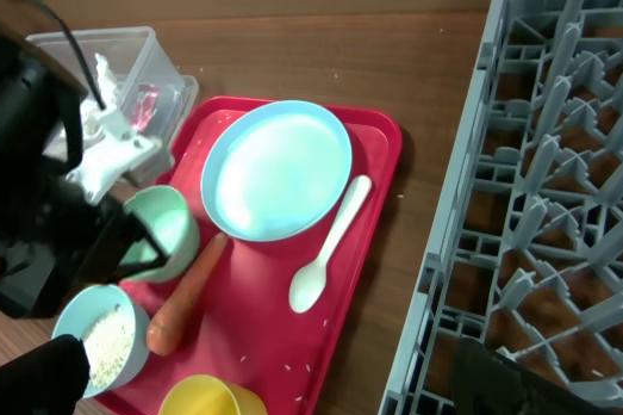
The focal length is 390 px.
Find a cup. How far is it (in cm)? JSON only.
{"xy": [206, 403], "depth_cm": 33.7}
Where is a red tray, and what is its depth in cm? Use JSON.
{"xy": [247, 326], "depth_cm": 39.8}
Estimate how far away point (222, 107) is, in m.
0.54
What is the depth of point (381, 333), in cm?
34.8
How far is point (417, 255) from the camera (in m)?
0.36
